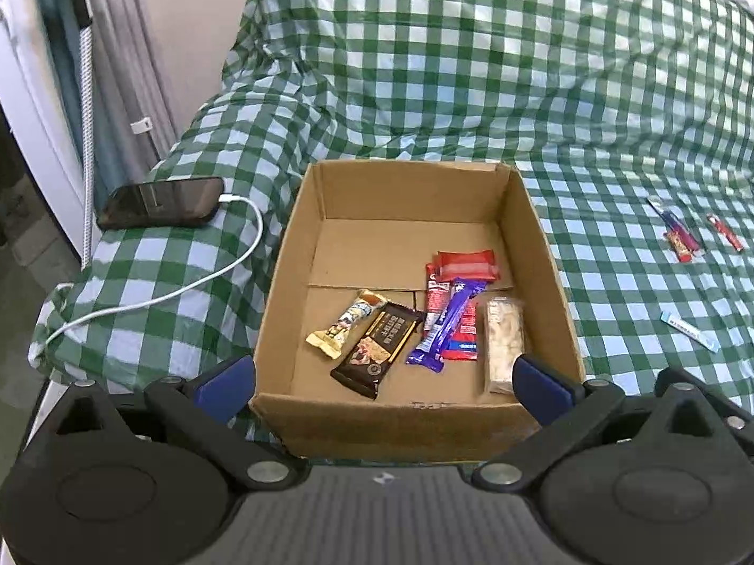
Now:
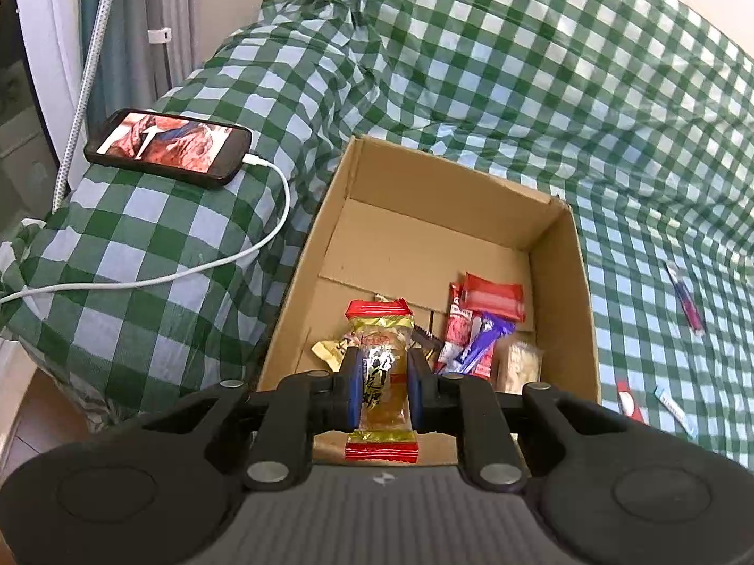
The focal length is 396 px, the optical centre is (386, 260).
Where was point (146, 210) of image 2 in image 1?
[152, 253]
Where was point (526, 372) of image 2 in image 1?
[507, 321]
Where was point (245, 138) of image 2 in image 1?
[219, 183]
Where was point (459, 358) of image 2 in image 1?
[439, 321]
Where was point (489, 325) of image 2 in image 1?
[461, 286]
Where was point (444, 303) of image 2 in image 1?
[424, 282]
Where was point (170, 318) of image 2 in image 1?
[181, 327]
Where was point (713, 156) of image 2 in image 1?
[665, 85]
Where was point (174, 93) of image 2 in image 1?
[160, 165]
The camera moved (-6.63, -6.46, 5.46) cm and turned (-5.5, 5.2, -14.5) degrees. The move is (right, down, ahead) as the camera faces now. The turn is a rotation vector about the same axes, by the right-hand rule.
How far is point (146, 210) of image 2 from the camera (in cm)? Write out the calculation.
Match in image 1: (152, 253)
Lens distortion: too large to triangulate
Estimated depth ≈ 27.8 cm
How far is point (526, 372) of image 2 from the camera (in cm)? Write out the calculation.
Match in image 1: (507, 321)
Lens distortion: too large to triangulate
Estimated depth ≈ 38.6 cm
